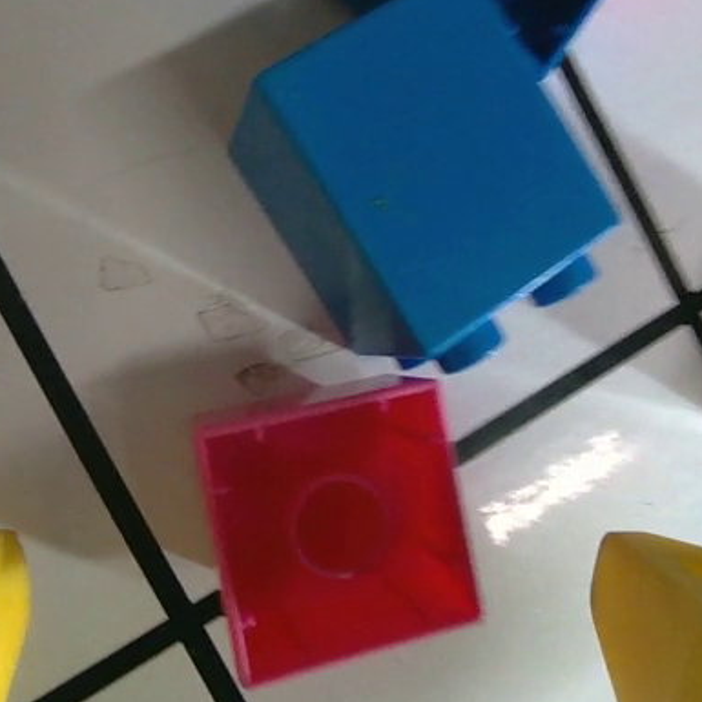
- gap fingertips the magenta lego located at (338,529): 0.7cm
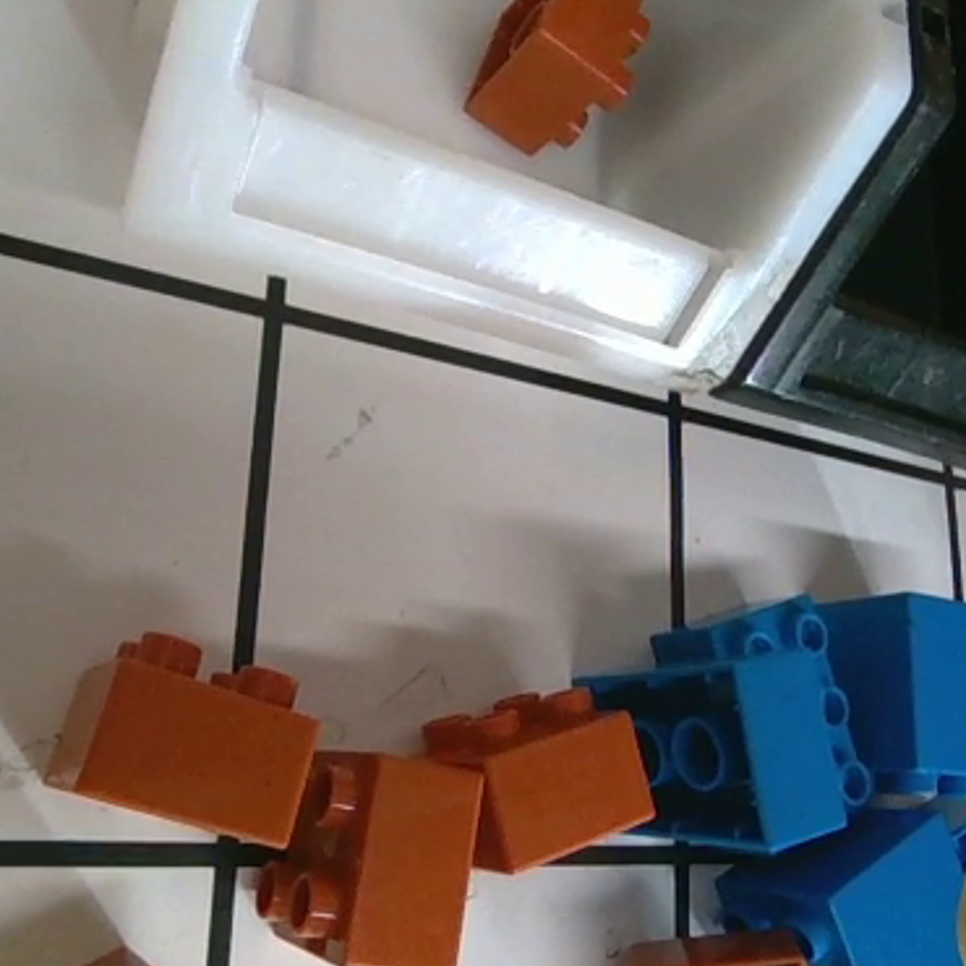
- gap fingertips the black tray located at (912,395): 18.5cm
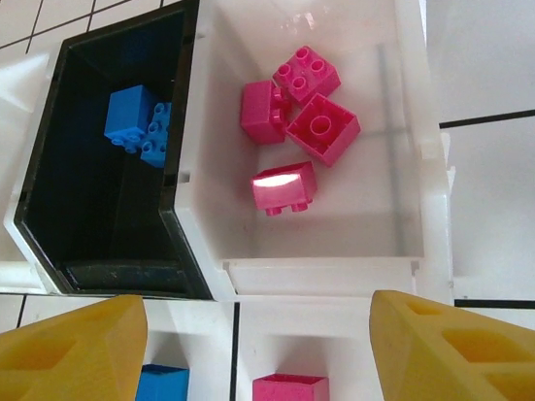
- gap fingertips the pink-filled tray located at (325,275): 9.9cm
